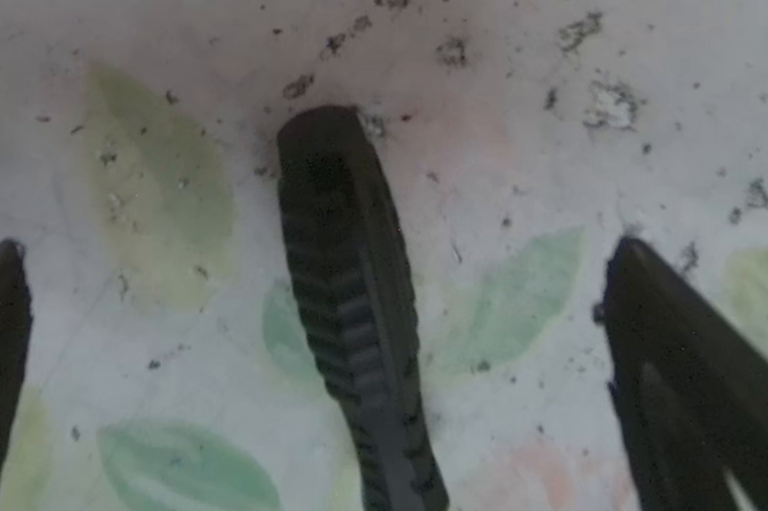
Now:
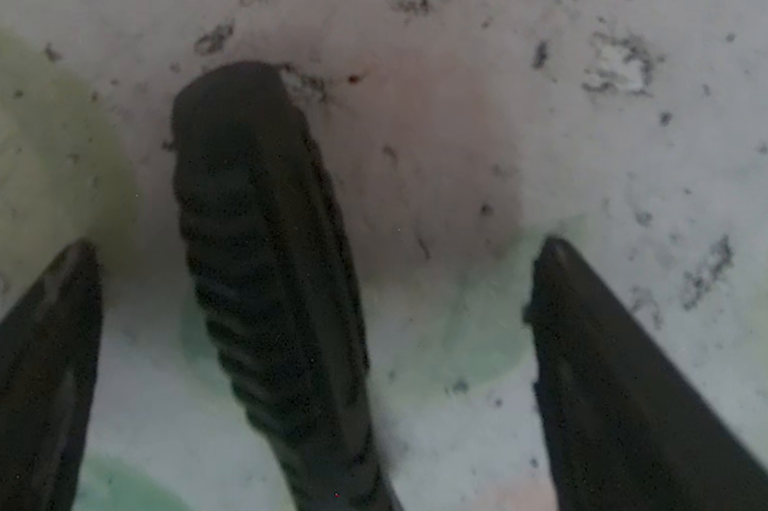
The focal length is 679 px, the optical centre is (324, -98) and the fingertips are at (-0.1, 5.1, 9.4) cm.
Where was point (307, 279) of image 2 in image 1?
[381, 276]
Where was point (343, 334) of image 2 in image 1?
[402, 321]
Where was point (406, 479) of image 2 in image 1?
[439, 443]
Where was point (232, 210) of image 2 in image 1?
[328, 223]
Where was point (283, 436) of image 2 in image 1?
[357, 398]
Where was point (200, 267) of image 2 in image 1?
[298, 267]
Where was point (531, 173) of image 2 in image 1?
[543, 192]
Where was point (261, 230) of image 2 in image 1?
[350, 238]
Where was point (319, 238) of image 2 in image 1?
[390, 246]
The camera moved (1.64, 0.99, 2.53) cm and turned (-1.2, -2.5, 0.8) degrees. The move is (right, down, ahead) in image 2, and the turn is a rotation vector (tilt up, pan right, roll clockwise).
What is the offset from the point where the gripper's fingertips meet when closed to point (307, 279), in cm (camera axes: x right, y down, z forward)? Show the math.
In image 1: (381, 276)
Lens distortion: small
Without the rotation = (381, 276) rotated by (1.2, 2.5, -0.8) degrees = (415, 258)
Disparity in x = 415 - 307 = 108 px
Pixels from centre = 415 - 324 = 91 px
Depth = (focal length * move right - pixels from centre * move ahead) / disparity = (679 * 1.64 - 91 * 2.53) / 108 = (1113.56 - 230.23) / 108 = 883.33 / 108 = 8.2 cm
Right of the camera ≈ -0.2 cm
Down from the camera ≈ 4.2 cm
From the fingertips = (right, down, depth) - fingertips = (-0.2, 4.2, 8.2) - (-0.1, 5.1, 9.4) = (-0.1, -0.9, -1.2) cm
If I closed now, would that point be between the fingertips? maybe
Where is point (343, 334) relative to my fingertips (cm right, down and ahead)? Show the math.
In image 1: (402, 321)
Lens distortion: small
Without the rotation = (402, 321) rotated by (1.2, 2.5, -0.8) degrees = (437, 303)
Disparity in x = 437 - 343 = 94 px
Pixels from centre = 437 - 324 = 113 px
Depth = (focal length * move right - pixels from centre * move ahead) / disparity = (679 * 1.64 - 113 * 2.53) / 94 = (1113.56 - 285.89) / 94 = 827.67 / 94 = 8.8 cm
Right of the camera ≈ 0.3 cm
Down from the camera ≈ 5.2 cm
From the fingertips = (right, down, depth) - fingertips = (0.3, 5.2, 8.8) - (-0.1, 5.1, 9.4) = (0.4, 0.1, -0.6) cm
If I closed now, would that point be between the fingertips? yes
